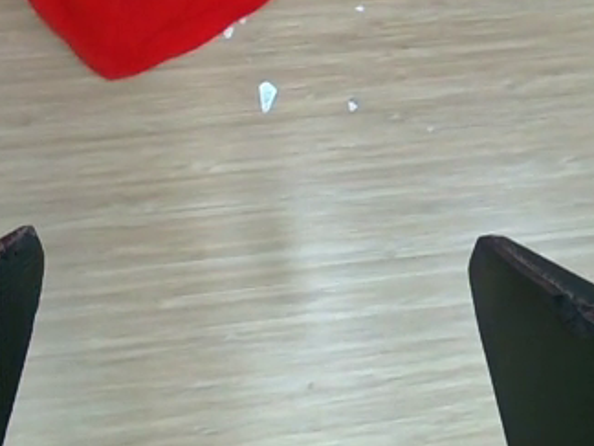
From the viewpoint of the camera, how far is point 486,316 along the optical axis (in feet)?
0.475

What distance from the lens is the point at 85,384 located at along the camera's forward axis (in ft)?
1.224

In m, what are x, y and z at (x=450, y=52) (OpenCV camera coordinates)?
(0.085, -0.095, 0.395)

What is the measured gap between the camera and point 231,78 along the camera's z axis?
38.1 centimetres

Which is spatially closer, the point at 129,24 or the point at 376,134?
the point at 129,24

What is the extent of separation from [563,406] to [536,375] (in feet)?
0.036

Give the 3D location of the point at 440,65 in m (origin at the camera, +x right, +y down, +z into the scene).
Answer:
(0.079, -0.088, 0.394)

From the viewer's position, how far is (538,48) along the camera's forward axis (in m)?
0.400

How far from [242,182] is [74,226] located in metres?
0.091

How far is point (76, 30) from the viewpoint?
0.348 metres

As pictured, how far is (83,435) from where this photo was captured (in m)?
0.373

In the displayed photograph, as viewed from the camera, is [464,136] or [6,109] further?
[464,136]

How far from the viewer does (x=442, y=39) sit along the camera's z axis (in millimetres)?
394

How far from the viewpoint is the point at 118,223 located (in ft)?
1.230

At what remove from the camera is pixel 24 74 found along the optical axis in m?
0.369

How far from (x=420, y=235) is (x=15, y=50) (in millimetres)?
237

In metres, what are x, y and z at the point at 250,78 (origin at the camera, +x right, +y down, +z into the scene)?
(-0.025, -0.078, 0.383)

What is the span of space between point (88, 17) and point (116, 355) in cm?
17.2

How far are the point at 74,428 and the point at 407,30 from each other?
0.275 m
